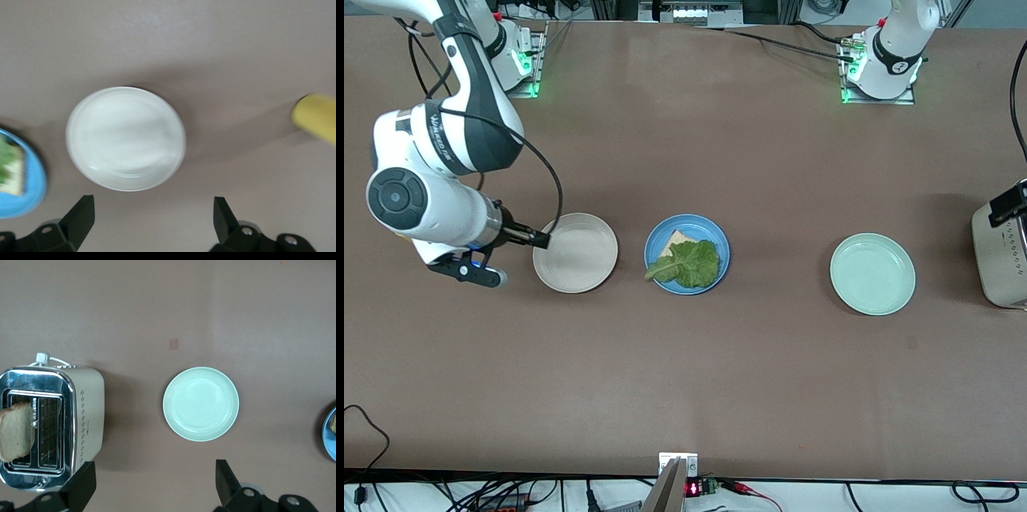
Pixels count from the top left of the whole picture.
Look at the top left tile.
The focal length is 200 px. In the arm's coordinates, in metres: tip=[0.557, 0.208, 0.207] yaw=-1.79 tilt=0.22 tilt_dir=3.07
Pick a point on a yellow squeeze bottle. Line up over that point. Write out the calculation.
Yellow squeeze bottle: pixel (315, 118)
Spot straight below the gripper: (157, 122)
Offset right in the image ≈ 0.245 m
Offset up in the image ≈ 0.017 m
Image right, in the arm's axes = (cos(yaw), sin(yaw)) = (cos(-1.79), sin(-1.79)) = (-0.217, -0.976)
Image up, in the arm's axes = (-sin(yaw), cos(yaw)) = (0.976, -0.217)
Move = offset right × image right + offset up × image up = 0.245 × (-0.217, -0.976) + 0.017 × (0.976, -0.217) = (-0.037, -0.243) m
Target = tip + move = (0.557, 0.208) + (-0.037, -0.243) = (0.520, -0.035) m
Length of the move = √((-0.037)² + (-0.243)²) = 0.246 m
Lined up before the move (within 0.02 m)? 0.246 ≥ 0.02, so no
